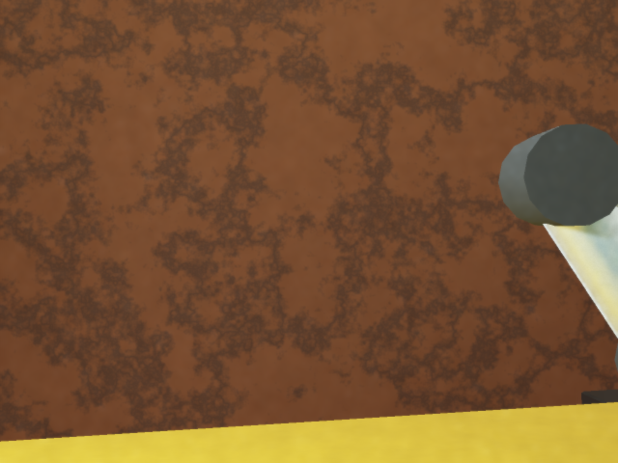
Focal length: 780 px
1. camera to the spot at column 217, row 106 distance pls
From the viewpoint of this photo, the spot at column 217, row 106 is 2.47 m away.
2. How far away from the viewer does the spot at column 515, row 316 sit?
The camera is separated from the spot at column 515, row 316 by 2.56 m.
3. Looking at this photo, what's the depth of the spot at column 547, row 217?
Seen from the camera, the spot at column 547, row 217 lies at a depth of 0.56 m.
